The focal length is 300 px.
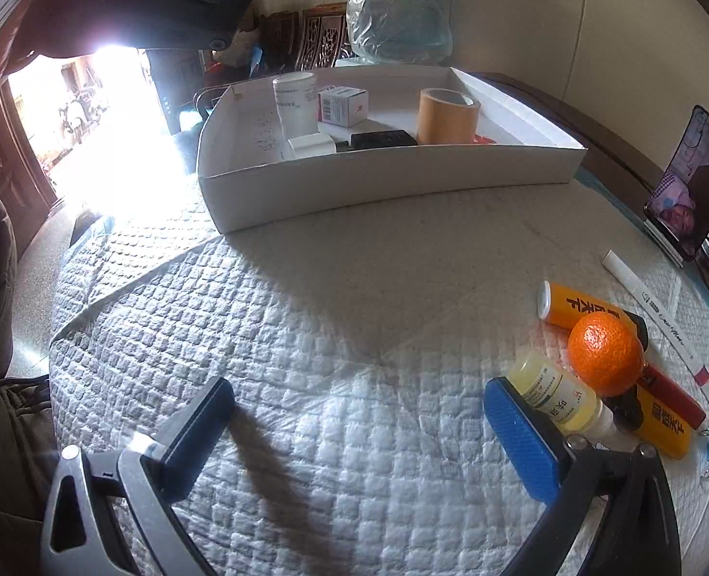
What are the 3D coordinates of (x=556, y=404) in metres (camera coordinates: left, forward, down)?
(-0.070, 0.080, 0.040)

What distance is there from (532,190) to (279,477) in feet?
0.78

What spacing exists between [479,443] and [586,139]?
17.36 inches

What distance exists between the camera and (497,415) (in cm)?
8.7

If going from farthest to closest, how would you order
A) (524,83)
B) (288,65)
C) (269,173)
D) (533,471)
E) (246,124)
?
(288,65), (524,83), (246,124), (269,173), (533,471)

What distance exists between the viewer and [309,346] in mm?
117

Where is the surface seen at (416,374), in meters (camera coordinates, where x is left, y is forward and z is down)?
(-0.024, 0.109, 0.033)

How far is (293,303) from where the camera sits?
0.13 metres

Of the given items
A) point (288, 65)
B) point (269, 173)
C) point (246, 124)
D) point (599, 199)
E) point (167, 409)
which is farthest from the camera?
point (288, 65)

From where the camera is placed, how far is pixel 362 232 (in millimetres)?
156

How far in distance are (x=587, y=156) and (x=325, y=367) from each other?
0.37 metres

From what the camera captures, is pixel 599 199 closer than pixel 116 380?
No

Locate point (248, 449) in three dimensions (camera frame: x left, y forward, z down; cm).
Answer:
(3.9, 9.1, 5.8)

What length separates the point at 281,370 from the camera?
110 mm

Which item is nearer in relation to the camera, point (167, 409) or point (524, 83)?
point (167, 409)

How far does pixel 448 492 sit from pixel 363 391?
0.05m

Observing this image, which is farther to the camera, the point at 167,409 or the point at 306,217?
the point at 306,217

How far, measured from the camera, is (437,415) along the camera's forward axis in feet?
0.33

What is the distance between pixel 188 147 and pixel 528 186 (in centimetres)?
31.2

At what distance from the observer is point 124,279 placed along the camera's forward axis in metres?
0.14

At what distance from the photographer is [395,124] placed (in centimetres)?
24.5

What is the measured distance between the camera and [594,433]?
7.2cm

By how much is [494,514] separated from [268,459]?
84 mm
